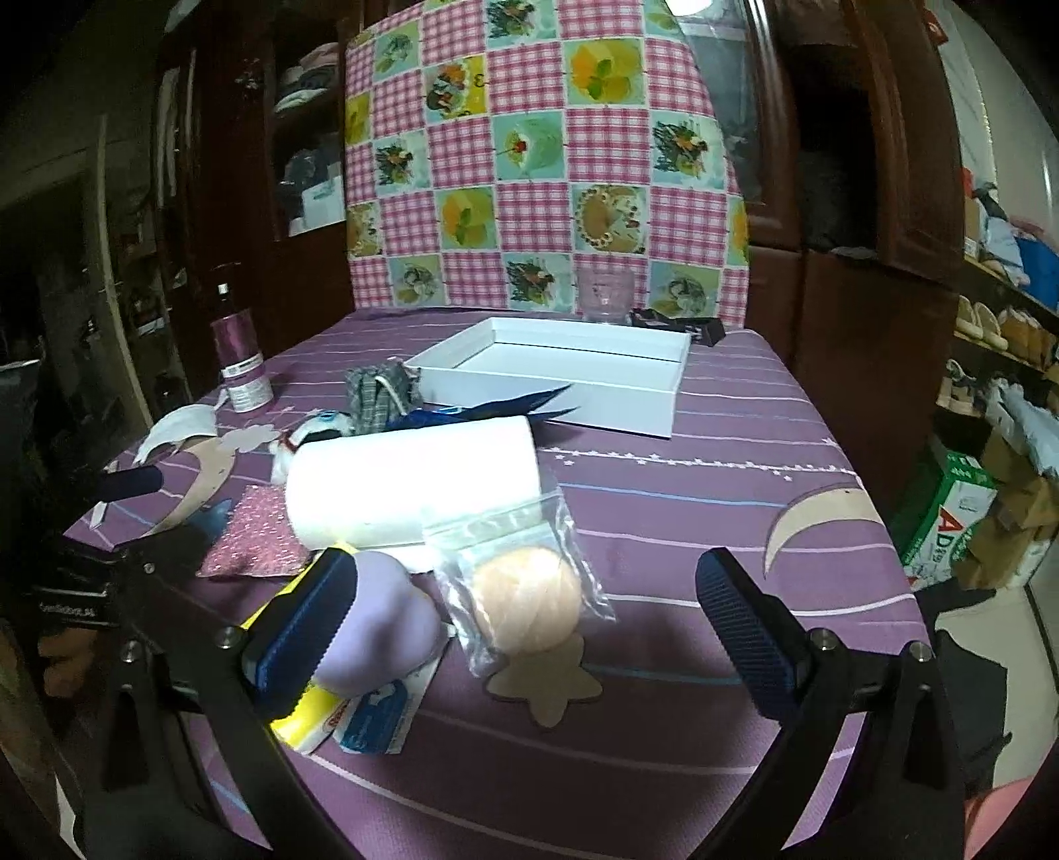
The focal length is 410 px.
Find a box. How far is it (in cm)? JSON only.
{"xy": [634, 398], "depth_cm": 30.6}
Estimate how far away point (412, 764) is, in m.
0.118
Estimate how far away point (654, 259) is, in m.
0.584
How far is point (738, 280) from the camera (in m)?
0.562
